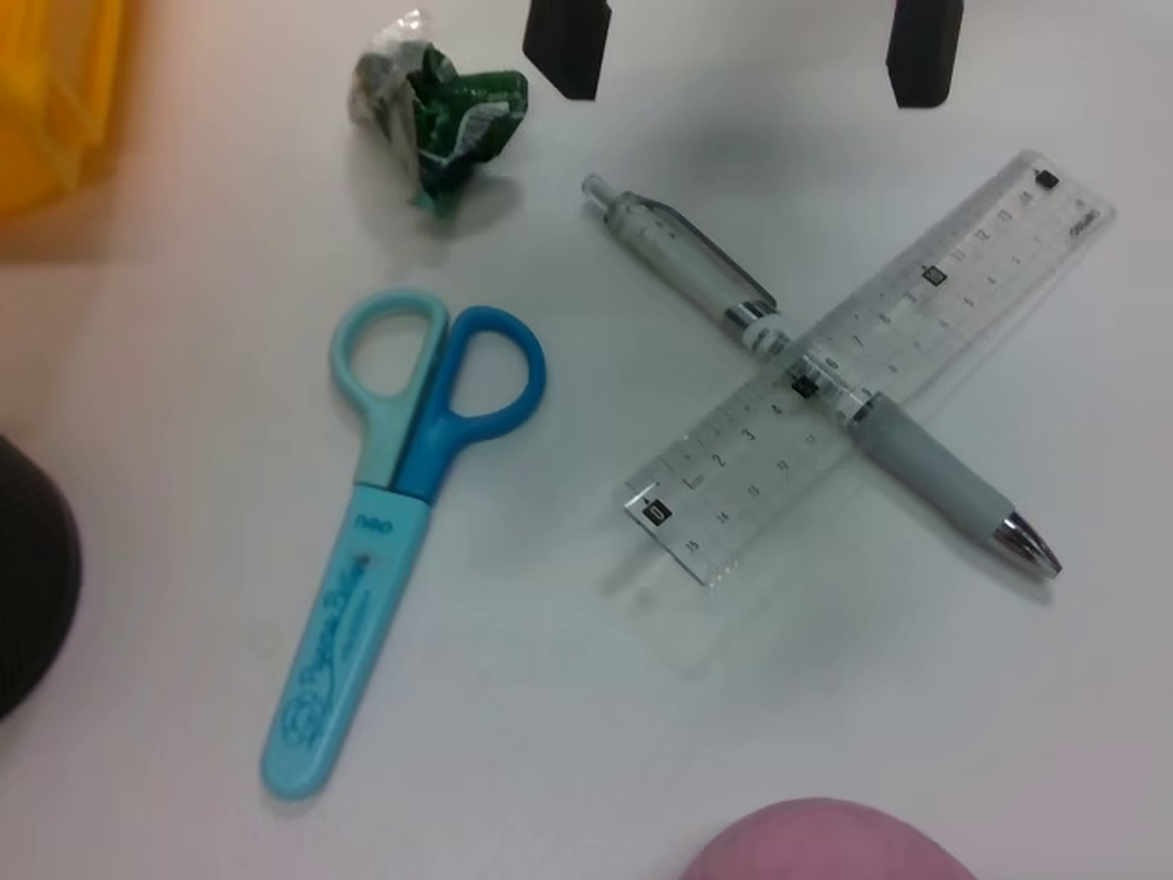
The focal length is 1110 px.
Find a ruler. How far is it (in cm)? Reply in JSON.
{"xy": [743, 468], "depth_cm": 25.2}
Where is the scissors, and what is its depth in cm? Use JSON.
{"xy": [413, 439], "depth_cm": 26.5}
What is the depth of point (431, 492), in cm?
26.1
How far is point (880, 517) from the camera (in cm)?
26.3
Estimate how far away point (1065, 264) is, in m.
0.291
